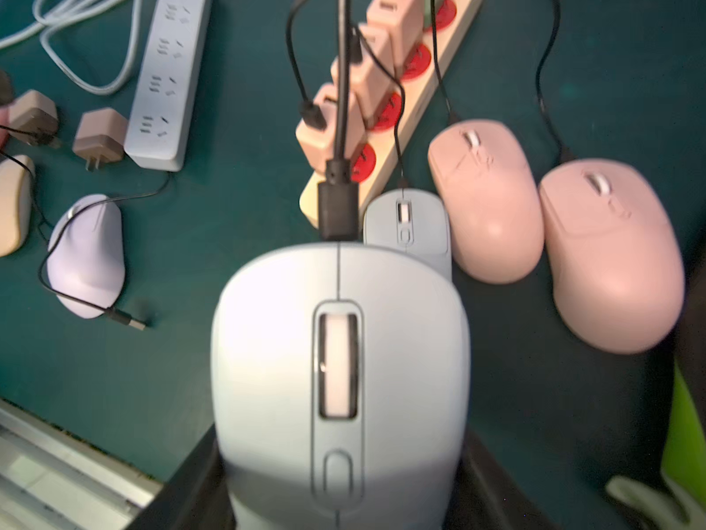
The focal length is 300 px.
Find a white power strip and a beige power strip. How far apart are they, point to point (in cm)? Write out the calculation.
White power strip: at (162, 106), depth ≈ 28.7 cm
Beige power strip: at (419, 87), depth ≈ 23.0 cm
Offset across the image ≈ 23.1 cm
Depth offset = 28.7 - 23.0 = 5.7 cm
Distance = √(offset across the image² + depth offset²) = √(23.1² + 5.7²) = 23.8 cm
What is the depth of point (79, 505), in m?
0.234
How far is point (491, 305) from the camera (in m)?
0.207
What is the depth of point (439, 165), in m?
0.215
